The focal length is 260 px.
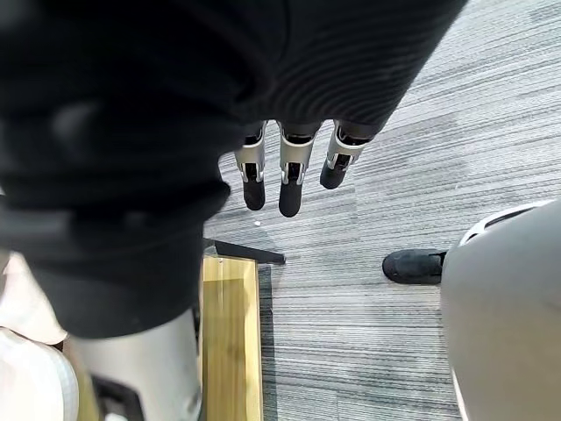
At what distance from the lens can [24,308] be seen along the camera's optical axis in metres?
0.252

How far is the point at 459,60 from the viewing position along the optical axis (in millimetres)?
547

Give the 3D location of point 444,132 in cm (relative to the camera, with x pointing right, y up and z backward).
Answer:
(35.1, 18.5, -53.6)

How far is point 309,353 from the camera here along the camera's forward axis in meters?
0.580

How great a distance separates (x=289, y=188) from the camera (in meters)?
0.162

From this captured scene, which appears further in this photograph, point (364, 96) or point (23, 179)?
point (364, 96)

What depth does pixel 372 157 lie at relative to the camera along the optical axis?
0.588 meters

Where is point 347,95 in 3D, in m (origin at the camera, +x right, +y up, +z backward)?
(0.019, 0.032, -0.067)

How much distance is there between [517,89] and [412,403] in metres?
0.628

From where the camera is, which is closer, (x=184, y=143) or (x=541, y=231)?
(x=184, y=143)

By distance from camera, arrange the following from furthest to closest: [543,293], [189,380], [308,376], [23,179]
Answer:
1. [308,376]
2. [543,293]
3. [189,380]
4. [23,179]

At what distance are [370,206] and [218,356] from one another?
428 millimetres

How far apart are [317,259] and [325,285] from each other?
0.060 metres

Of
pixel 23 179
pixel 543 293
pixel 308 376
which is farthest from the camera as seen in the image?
pixel 308 376

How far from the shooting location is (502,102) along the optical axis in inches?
19.74

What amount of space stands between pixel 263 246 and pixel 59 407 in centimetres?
49.1

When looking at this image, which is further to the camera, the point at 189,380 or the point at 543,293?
the point at 543,293

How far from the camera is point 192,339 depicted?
0.206 feet

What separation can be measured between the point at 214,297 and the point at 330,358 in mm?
282

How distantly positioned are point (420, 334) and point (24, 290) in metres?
0.593

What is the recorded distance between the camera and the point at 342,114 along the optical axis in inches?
3.07

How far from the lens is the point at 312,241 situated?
61.4cm

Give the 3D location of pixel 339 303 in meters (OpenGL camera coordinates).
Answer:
(0.144, -0.175, -0.569)
